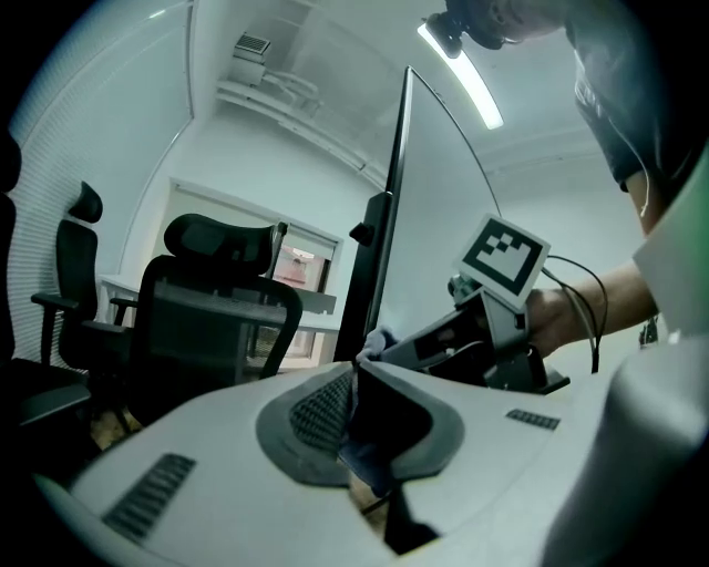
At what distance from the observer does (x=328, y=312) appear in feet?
7.039

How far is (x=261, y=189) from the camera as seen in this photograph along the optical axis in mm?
1660

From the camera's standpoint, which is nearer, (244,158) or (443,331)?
(443,331)

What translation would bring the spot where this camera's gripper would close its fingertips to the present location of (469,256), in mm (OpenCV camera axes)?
(83, -73, 11)

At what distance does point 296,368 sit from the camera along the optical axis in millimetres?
2208

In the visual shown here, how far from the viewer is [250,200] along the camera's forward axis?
1620 mm

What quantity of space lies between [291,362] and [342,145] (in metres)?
3.071

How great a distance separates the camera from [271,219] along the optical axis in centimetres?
184.6

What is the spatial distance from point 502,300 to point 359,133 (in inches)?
117.11

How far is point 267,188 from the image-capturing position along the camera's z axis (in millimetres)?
1690

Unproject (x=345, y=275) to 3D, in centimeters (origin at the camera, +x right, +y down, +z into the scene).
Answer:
(-18.8, -8.2, 250.1)

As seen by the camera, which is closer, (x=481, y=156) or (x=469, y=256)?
(x=469, y=256)

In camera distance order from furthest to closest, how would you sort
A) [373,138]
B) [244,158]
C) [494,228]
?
[373,138]
[244,158]
[494,228]

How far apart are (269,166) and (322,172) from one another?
2.291 ft

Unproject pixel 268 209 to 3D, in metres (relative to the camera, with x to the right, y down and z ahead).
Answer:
(-1.044, -0.833, 1.738)

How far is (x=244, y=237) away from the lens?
1.194 feet

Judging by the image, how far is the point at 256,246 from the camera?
14.18 inches

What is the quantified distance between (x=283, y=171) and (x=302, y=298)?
1.598 m

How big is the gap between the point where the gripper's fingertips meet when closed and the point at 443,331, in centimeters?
6.6

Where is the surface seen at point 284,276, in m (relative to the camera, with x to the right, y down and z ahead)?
(-1.000, -0.059, 2.162)

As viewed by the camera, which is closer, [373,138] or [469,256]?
[469,256]

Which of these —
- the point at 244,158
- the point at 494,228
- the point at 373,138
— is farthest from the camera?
the point at 373,138

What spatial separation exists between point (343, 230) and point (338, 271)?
605mm

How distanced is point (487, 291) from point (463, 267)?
0.028m

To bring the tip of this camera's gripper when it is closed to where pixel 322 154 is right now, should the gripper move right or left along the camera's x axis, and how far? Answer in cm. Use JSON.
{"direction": "left", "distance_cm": 48.4}

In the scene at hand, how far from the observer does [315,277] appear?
94.88 inches
